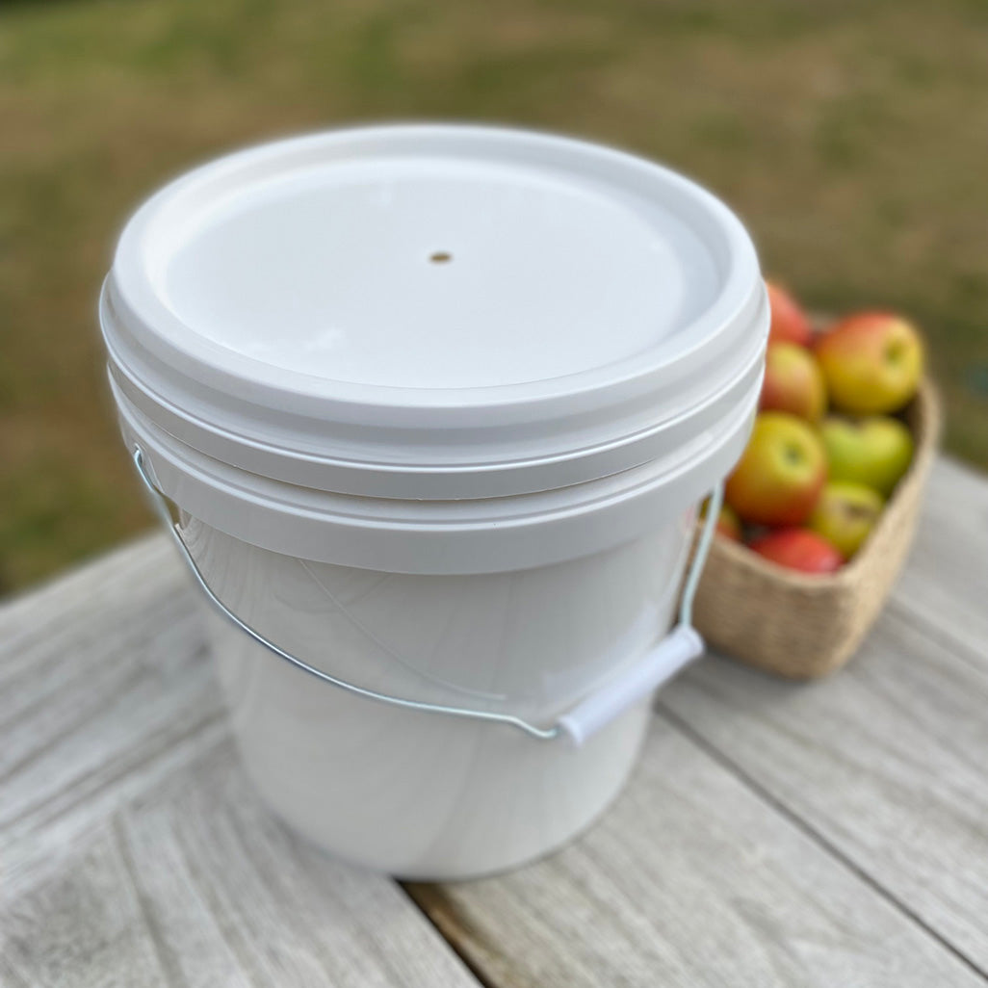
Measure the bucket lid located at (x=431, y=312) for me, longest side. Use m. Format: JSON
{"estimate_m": 0.283}
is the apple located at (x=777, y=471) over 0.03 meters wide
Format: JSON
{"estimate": true}
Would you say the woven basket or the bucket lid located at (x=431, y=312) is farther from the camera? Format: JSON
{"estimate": "woven basket"}
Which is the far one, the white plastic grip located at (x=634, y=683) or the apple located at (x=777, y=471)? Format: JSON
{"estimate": "apple"}
